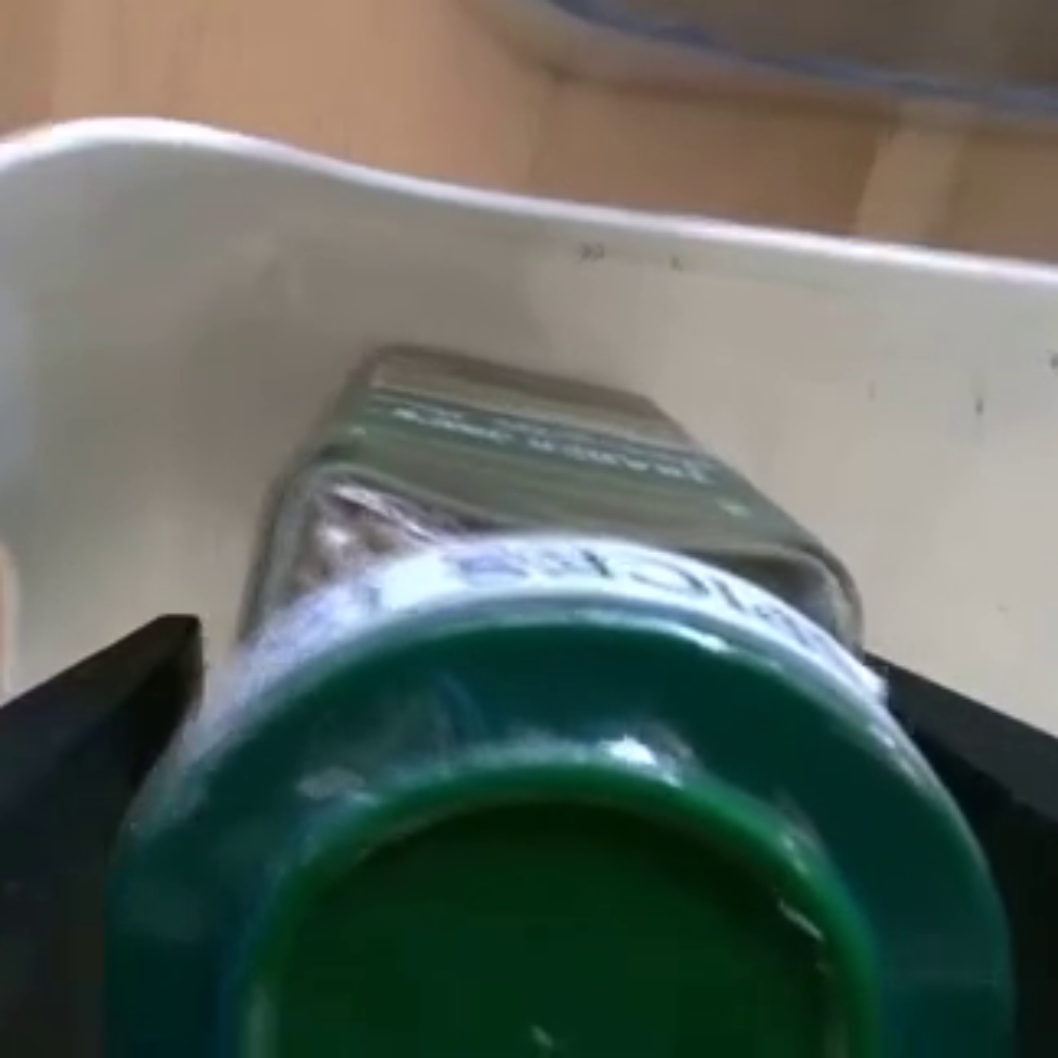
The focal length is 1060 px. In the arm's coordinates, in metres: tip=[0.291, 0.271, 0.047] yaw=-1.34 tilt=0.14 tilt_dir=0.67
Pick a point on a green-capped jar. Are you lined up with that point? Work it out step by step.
Green-capped jar: at (560, 834)
Going straight down, the gripper lands at: (473, 665)
Error right in the picture ≈ 0.004 m
Error up in the picture ≈ 0.011 m, after correcting for the viewing angle (in raw pixels, the point is below the landing spot)
Picture right, in the arm's axes = (cos(yaw), sin(yaw)) = (cos(-1.34), sin(-1.34)) = (0.229, -0.973)
Picture up, in the arm's axes = (-sin(yaw), cos(yaw)) = (0.973, 0.229)
Move = error right · picture right + error up · picture up = 0.004 · (0.229, -0.973) + 0.011 · (0.973, 0.229) = (0.012, -0.001) m
Goal = tip + move = (0.291, 0.271) + (0.012, -0.001) = (0.303, 0.270) m
Length of the move = √(0.012² + (-0.001)²) = 0.012 m
Lined up (within 0.02 m)? 0.012 < 0.02, so yes
